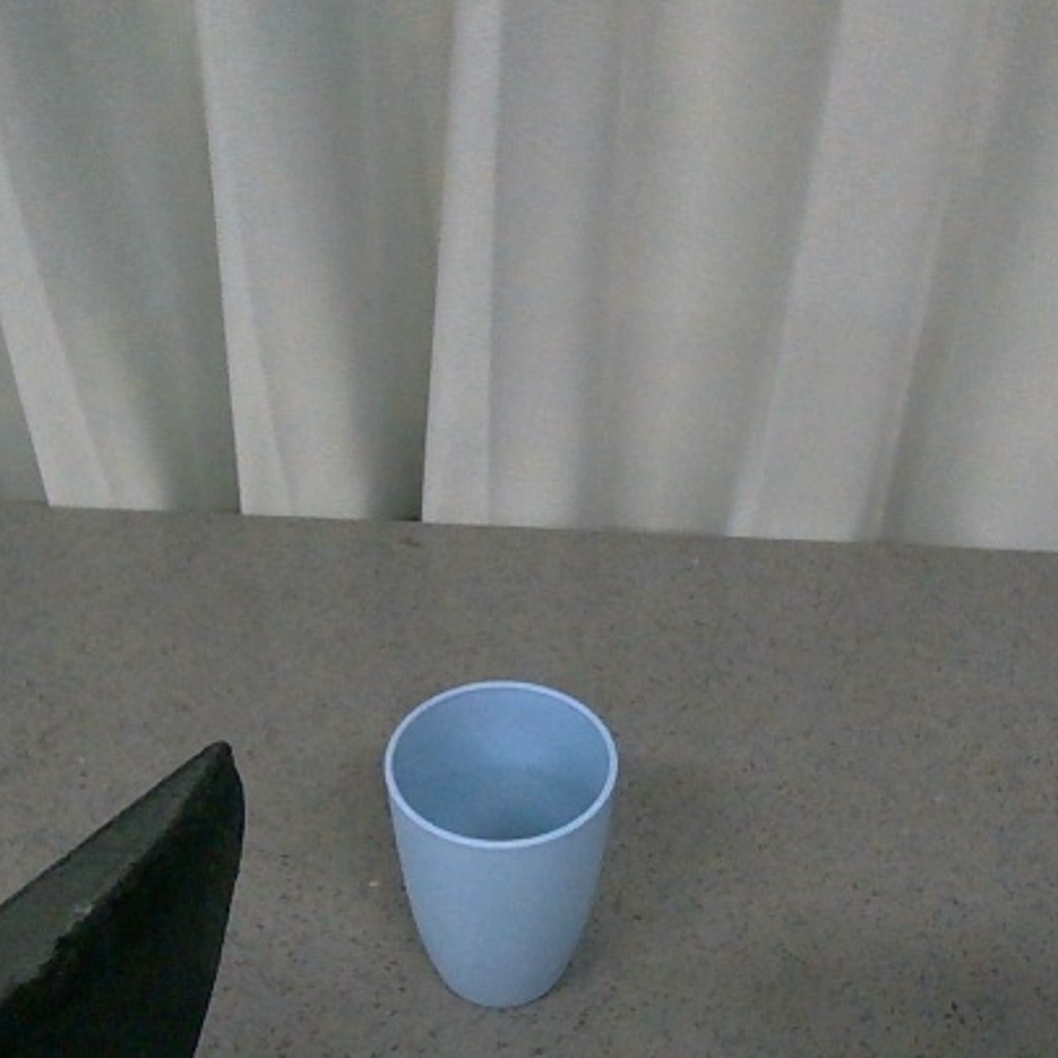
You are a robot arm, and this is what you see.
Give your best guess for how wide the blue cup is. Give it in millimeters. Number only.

67

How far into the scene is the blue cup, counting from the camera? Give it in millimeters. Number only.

402

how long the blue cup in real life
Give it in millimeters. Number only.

116

